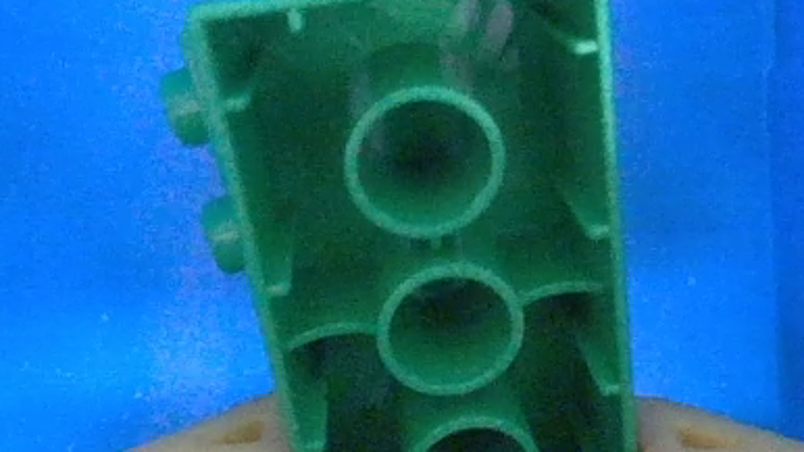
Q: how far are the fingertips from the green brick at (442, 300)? around 0.7 inches
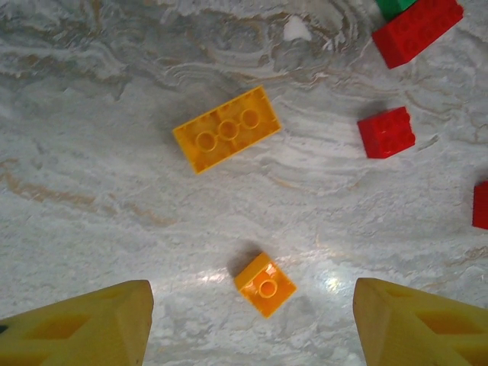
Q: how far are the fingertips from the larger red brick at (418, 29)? around 9.1 inches
